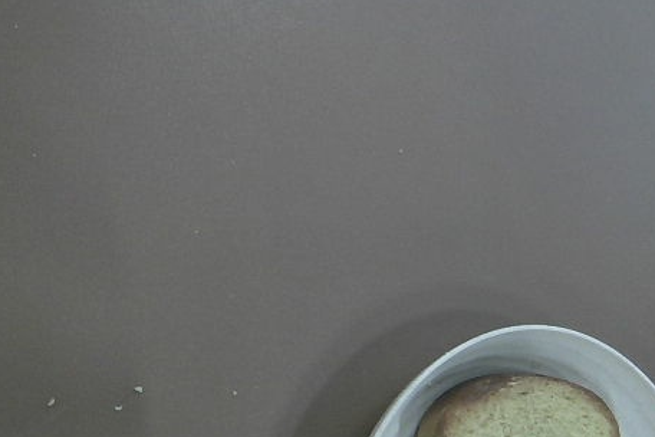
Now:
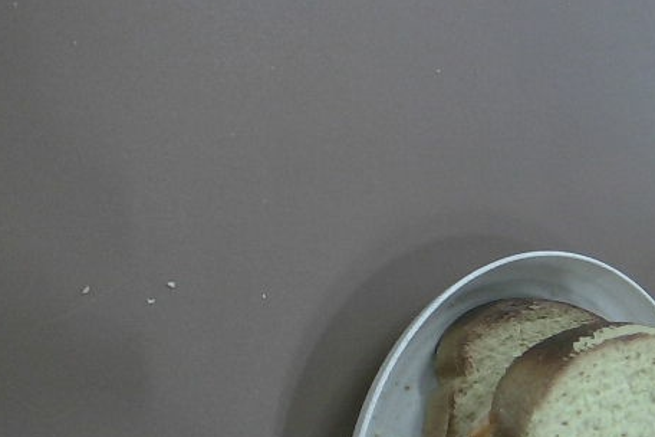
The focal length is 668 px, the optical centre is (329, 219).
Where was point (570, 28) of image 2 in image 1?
[532, 97]
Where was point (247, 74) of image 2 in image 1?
[209, 171]
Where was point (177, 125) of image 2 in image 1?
[140, 228]
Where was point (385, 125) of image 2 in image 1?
[351, 209]
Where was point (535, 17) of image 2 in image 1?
[495, 91]
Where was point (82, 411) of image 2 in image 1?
out of view
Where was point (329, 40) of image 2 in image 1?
[290, 131]
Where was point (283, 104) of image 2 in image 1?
[247, 197]
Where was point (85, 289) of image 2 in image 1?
[51, 401]
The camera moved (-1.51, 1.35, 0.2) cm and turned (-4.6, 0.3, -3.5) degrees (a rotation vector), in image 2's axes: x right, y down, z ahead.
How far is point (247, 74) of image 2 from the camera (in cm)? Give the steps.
Match in image 1: (209, 171)
Lens distortion: small
With the camera's turn undone = (209, 171) rotated by (4.6, -0.3, 3.5) degrees = (209, 109)
Parallax in x = 209 - 247 = -38 px
Pixels from centre = 209 - 329 = -120 px
Depth = (focal length * move right - pixels from centre * move ahead) / parallax = (668 * (-1.51) - (-120) * 0.2) / (-38) = (-1008.68 - (-24)) / (-38) = -984.68 / (-38) = 25.9 cm
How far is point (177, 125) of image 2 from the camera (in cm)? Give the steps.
Match in image 1: (140, 228)
Lens distortion: small
With the camera's turn undone = (140, 228) rotated by (4.6, -0.3, 3.5) degrees = (137, 163)
Parallax in x = 137 - 177 = -40 px
Pixels from centre = 137 - 329 = -192 px
Depth = (focal length * move right - pixels from centre * move ahead) / parallax = (668 * (-1.51) - (-192) * 0.2) / (-40) = (-1008.68 - (-38.4)) / (-40) = -970.28 / (-40) = 24.3 cm
